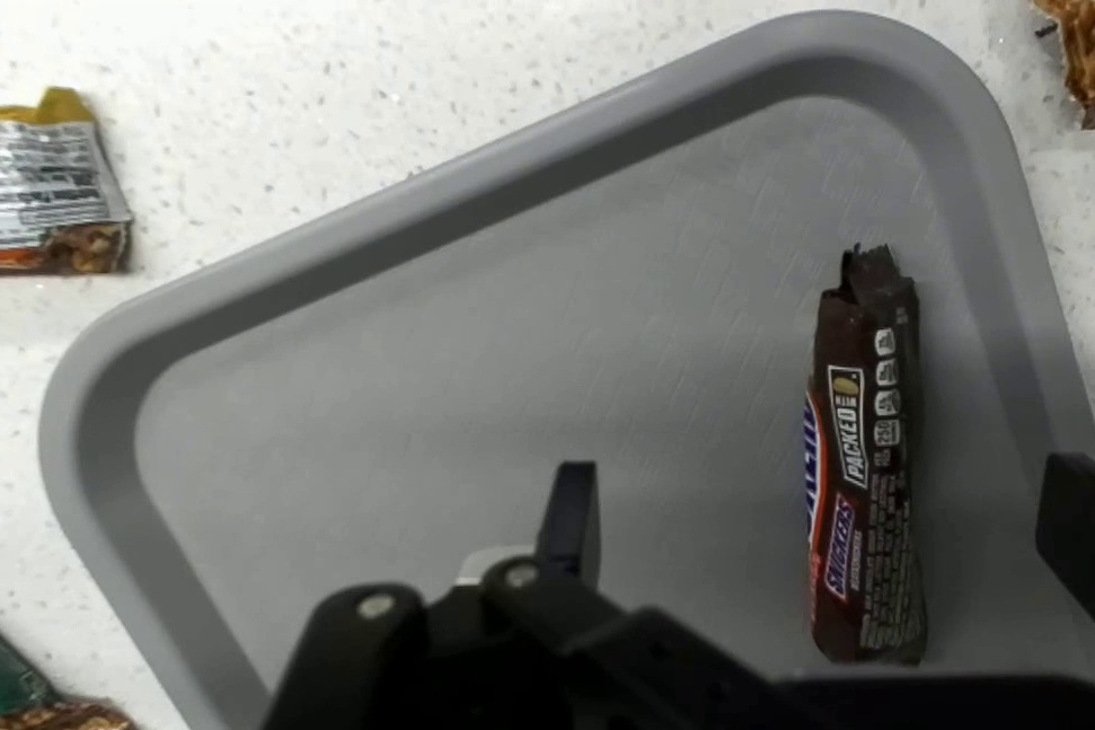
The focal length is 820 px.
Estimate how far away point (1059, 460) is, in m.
0.15
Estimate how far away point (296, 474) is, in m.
0.27
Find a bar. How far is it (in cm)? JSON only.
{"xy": [871, 451], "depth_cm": 23.1}
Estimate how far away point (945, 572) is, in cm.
27.6
